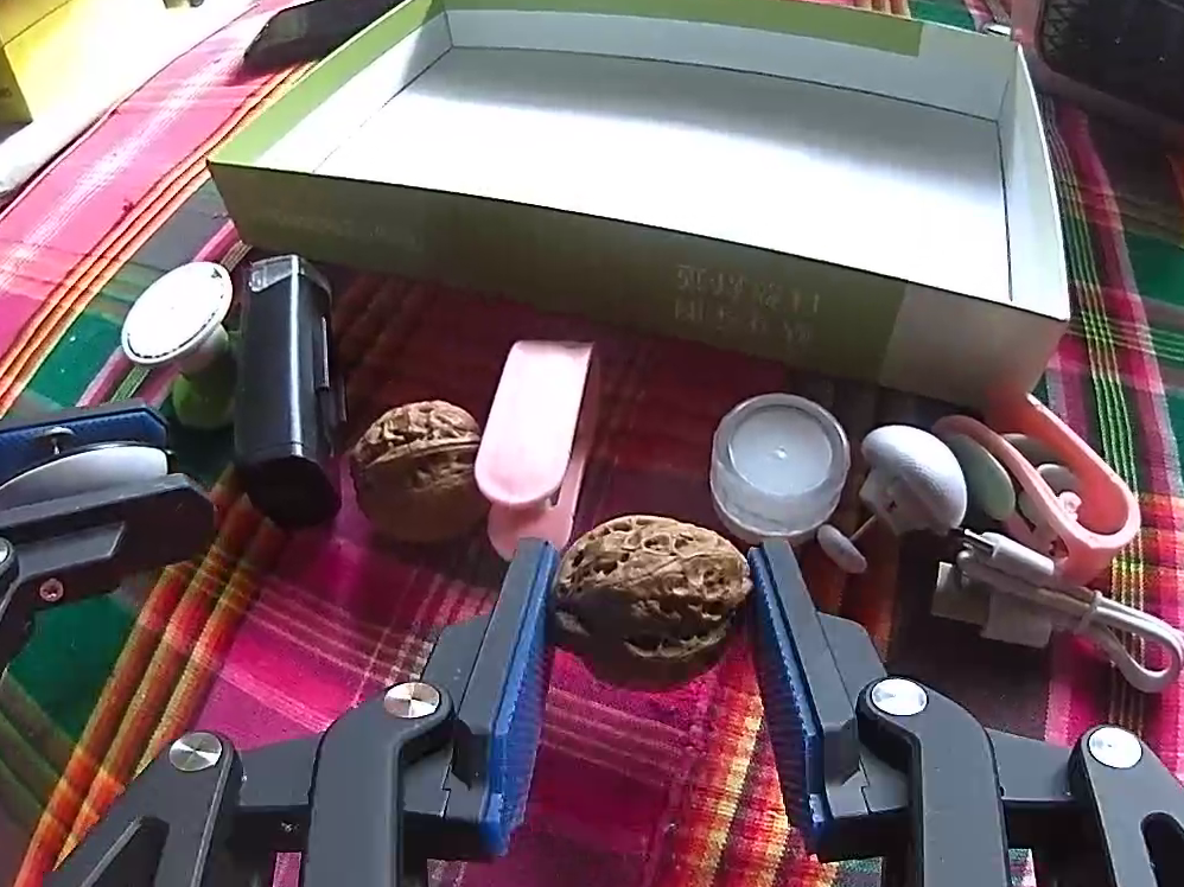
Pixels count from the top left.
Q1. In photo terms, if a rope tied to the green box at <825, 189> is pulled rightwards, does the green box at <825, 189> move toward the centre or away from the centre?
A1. away from the centre

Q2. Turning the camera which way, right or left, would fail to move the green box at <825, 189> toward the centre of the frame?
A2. left

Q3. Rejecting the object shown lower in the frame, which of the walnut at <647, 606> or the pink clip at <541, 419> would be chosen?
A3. the pink clip

